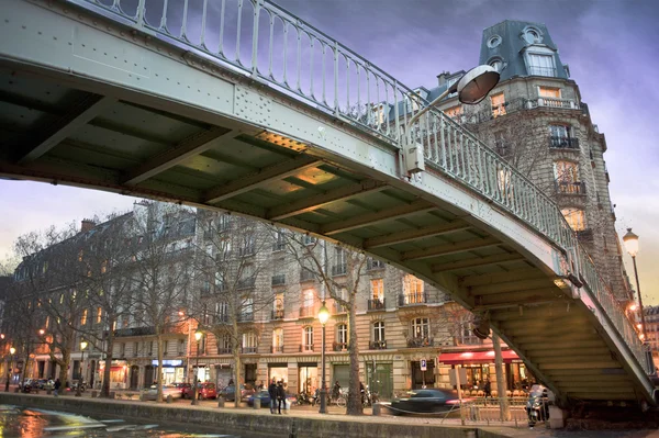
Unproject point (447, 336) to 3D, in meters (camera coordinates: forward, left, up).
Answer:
(34.50, -7.76, -7.72)

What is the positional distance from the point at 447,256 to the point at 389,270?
89.4 feet

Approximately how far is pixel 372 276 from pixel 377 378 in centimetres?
758

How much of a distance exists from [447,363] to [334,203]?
93.2 ft

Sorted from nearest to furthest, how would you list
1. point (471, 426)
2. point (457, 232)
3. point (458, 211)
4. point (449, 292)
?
point (458, 211) → point (457, 232) → point (449, 292) → point (471, 426)

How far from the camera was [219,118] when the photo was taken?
577 centimetres

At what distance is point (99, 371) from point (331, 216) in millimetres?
63717

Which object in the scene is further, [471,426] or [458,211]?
[471,426]

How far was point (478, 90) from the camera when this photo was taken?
25.5 ft

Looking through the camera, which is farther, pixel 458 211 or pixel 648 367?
pixel 648 367

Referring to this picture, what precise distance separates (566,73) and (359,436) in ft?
122

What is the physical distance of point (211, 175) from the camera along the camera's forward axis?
8.06m

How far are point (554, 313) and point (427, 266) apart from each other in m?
3.55

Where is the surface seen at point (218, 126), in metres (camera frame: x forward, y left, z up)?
(6.36, 1.35, 1.12)

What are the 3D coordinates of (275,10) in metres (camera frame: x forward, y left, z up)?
(6.92, 0.72, 2.75)

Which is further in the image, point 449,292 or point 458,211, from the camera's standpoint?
point 449,292

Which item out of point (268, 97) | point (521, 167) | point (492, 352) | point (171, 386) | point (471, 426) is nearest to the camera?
point (268, 97)

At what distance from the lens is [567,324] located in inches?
533

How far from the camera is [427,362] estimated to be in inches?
1409

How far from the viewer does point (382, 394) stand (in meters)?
37.6

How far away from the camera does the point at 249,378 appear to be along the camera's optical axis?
47000 millimetres

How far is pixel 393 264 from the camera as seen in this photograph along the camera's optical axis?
1218cm

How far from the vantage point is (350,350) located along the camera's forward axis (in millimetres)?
25250
